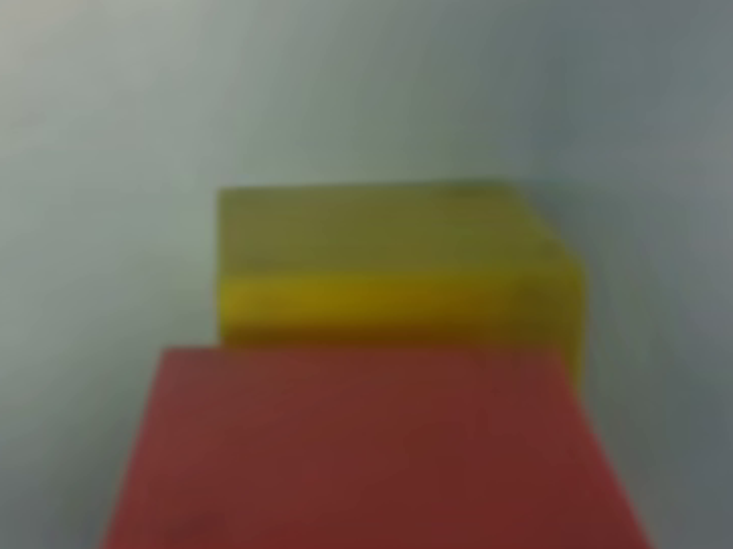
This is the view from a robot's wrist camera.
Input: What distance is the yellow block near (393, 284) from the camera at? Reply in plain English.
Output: The yellow block near (393, 284) appears at a camera distance of 13.7 cm.
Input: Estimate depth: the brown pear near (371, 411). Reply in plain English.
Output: This image doesn't seem to have a brown pear in it.
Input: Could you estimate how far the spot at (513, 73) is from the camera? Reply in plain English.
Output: The estimated depth of the spot at (513, 73) from the camera is 16.9 cm.
